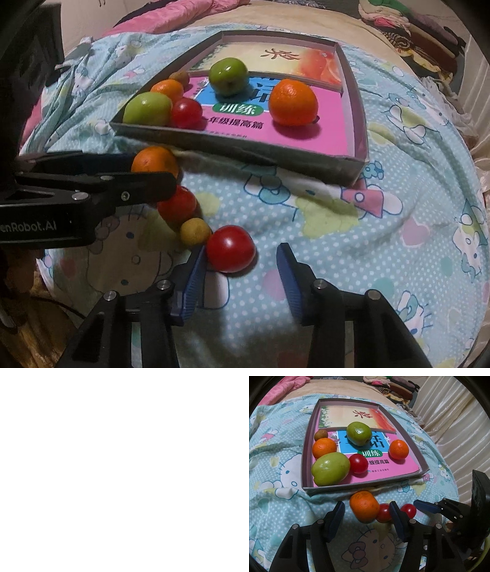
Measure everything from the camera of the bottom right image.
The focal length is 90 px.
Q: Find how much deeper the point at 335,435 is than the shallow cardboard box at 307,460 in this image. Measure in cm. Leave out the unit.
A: 5.8
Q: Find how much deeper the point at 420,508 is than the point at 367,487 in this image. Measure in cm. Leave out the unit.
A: 3.6
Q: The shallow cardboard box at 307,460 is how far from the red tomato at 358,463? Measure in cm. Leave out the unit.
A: 7.3
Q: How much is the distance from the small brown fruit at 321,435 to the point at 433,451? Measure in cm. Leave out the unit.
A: 36.5
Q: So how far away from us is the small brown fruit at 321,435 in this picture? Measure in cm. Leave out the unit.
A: 12.6
